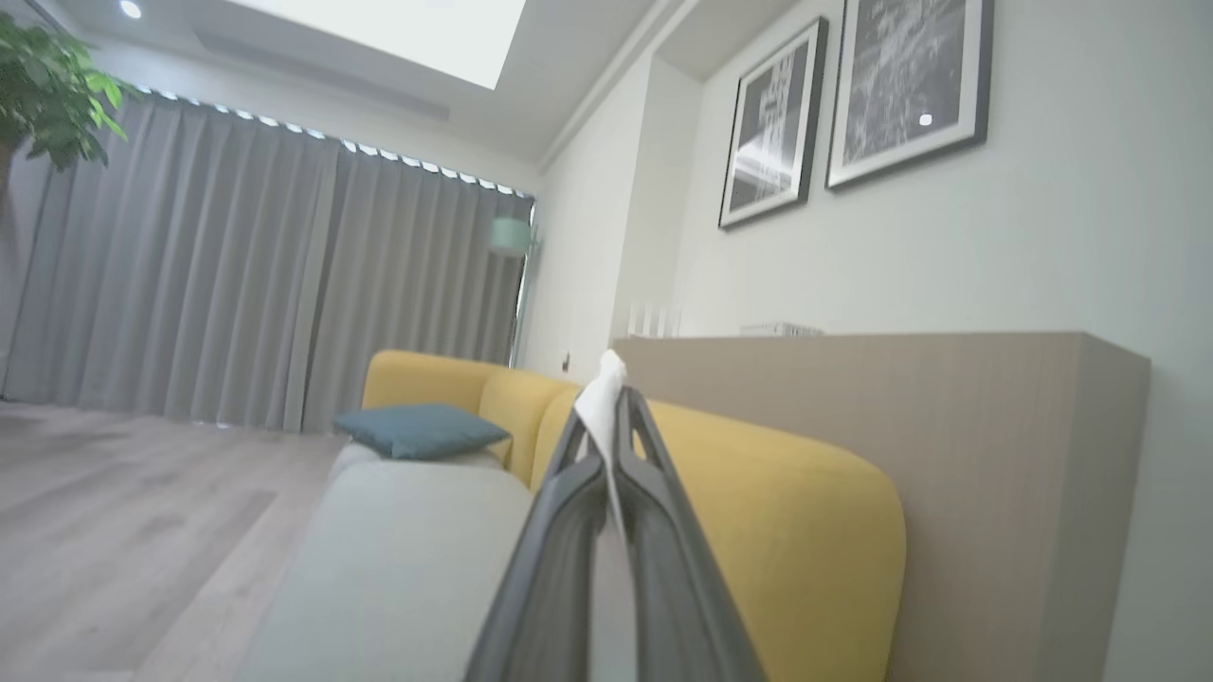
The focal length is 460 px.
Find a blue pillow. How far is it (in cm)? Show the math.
Position in the image: (410, 432)
Edges: (351, 436), (500, 428)
Size in pixels = sqrt((500 - 351)^2 + (436 - 428)^2) = 149 px
Real size: about 51.3 cm
Distance from the camera = focal length * real size / size in pixels = 460 * 51.3 / 149 = 158.4 cm
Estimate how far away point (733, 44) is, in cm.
185.3
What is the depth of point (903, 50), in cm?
113.1
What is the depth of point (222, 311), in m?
2.970
